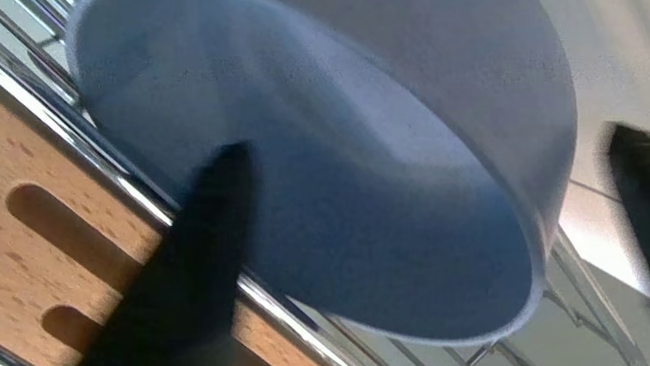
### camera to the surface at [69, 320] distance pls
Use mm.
about 155 millimeters

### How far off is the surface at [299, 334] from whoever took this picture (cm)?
about 17.4 centimeters

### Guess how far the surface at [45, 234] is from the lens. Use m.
about 0.147 meters

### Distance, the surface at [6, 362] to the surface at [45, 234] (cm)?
about 3.6 centimeters

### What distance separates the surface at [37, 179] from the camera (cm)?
about 14.3 centimeters

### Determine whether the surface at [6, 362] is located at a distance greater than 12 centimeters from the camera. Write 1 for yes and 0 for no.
1

